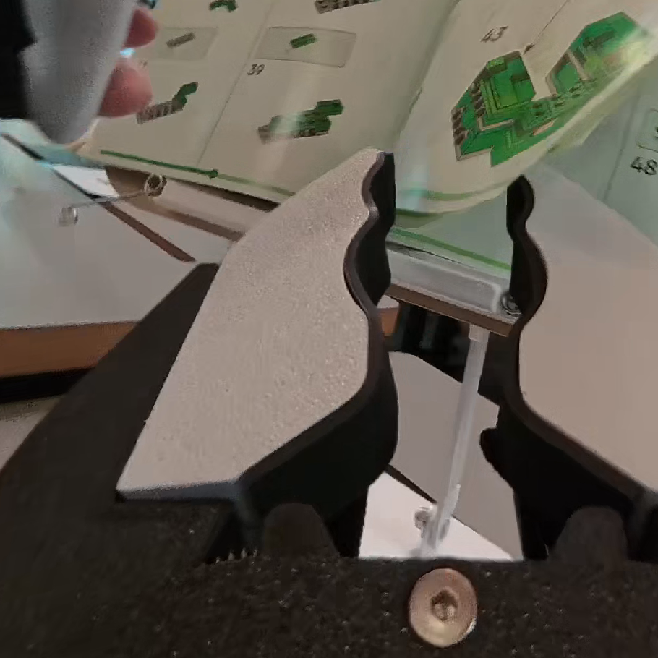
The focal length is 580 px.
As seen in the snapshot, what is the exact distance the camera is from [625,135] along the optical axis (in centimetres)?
20.5

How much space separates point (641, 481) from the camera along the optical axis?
62 mm

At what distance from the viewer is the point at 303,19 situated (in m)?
0.269

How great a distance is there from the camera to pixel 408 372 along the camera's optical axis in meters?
0.575

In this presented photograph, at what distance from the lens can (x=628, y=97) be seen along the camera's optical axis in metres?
0.204

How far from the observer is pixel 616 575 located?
5.3cm

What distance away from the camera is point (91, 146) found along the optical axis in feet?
1.117

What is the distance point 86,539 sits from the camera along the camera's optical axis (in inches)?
2.73

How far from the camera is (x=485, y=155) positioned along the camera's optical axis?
0.390ft

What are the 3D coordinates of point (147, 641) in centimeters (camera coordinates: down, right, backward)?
(2.4, -1.3, -5.7)
